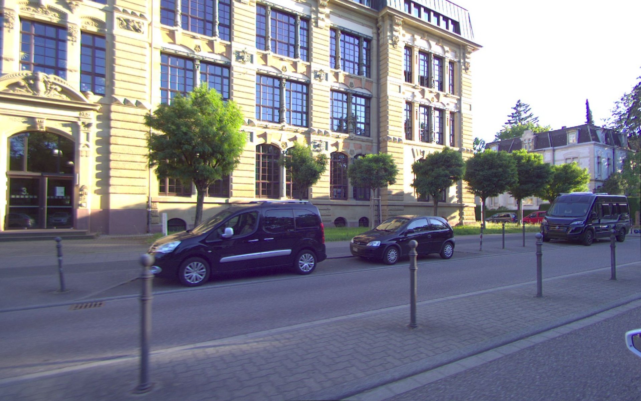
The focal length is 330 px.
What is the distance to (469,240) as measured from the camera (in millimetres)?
15373

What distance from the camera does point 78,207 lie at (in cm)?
1582

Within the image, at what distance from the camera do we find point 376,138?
86.6ft

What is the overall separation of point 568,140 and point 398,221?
4719 cm

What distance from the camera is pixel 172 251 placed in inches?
272

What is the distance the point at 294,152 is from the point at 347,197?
9572 millimetres

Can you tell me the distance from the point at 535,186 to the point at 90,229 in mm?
29704

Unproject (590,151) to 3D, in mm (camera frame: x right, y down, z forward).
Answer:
(35753, -6543, 43920)

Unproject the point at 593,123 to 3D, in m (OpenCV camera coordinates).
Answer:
(37.96, -10.73, 46.06)

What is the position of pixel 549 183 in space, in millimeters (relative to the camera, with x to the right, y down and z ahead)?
(19314, -1579, 27986)

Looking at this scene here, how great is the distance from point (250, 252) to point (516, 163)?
25.0 metres

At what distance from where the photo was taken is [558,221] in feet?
53.4

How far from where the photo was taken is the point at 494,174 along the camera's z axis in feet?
76.3

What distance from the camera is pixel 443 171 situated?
68.0 feet

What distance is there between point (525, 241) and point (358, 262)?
33.2 ft

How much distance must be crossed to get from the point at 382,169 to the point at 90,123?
15.7 meters

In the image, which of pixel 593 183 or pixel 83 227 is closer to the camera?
pixel 83 227

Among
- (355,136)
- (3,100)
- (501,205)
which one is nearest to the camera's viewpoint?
(3,100)

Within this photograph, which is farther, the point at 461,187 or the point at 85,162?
the point at 461,187

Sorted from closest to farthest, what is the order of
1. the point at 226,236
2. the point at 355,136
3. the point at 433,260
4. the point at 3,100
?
1. the point at 226,236
2. the point at 433,260
3. the point at 3,100
4. the point at 355,136

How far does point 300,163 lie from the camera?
1623 cm

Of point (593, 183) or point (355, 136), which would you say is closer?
point (355, 136)

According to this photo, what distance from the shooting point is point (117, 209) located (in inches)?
668
